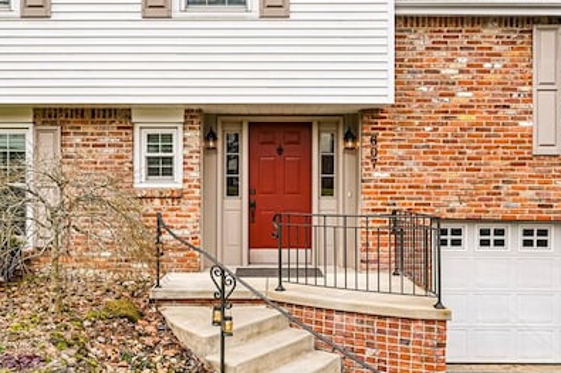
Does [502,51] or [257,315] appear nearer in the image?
[257,315]

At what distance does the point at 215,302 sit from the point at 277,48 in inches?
129

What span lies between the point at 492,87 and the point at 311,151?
2.57m

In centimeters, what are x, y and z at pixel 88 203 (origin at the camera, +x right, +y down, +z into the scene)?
(-207, 18, 522)

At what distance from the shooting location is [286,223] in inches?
291

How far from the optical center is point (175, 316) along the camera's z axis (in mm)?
5355

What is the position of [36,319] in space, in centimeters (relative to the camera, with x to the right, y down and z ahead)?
(-248, 135, 489)

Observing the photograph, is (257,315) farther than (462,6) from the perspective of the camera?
No

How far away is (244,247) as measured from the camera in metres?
7.37

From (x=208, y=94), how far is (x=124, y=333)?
3.11m

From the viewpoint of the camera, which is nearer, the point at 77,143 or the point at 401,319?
the point at 401,319

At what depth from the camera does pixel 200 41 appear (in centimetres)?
634

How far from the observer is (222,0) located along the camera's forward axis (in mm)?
6485

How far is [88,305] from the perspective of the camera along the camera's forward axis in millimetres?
5459

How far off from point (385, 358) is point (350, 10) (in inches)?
167

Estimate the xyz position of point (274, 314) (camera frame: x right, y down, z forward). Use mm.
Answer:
(-73, 1436, 5631)

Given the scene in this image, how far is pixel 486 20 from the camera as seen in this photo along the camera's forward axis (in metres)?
6.87

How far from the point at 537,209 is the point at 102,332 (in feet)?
18.9

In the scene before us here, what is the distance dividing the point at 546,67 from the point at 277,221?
4.26 meters

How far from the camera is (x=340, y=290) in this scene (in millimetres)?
5852

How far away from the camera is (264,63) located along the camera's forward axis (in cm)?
641
